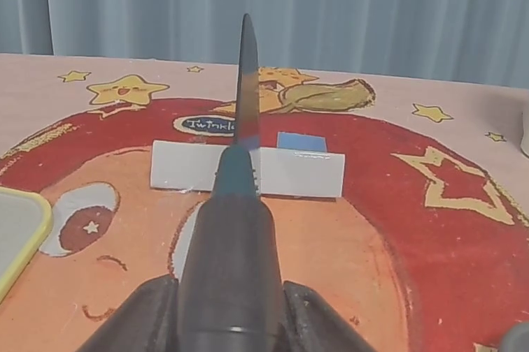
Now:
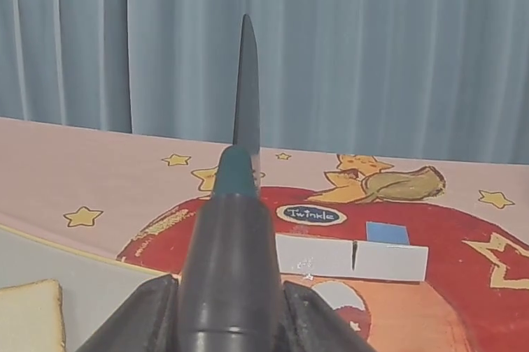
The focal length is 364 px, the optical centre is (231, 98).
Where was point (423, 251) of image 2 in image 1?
[340, 161]
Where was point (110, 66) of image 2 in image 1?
out of view
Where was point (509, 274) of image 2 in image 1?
[448, 191]
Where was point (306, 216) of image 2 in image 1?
[208, 126]
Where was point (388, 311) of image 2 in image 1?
[295, 233]
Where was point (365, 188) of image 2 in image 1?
[282, 99]
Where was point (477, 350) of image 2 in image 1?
[409, 285]
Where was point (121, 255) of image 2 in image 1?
out of view
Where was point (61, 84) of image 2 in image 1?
out of view
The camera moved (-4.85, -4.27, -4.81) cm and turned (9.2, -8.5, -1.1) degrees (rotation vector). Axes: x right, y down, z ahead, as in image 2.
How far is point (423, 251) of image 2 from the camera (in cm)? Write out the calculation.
Match in image 1: (340, 161)
Lens distortion: too large to triangulate
Depth by eye ≈ 23.6 cm
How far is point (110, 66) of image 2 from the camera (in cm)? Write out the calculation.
Match in image 1: out of view, so can't triangulate
Depth by eye ≈ 105.5 cm
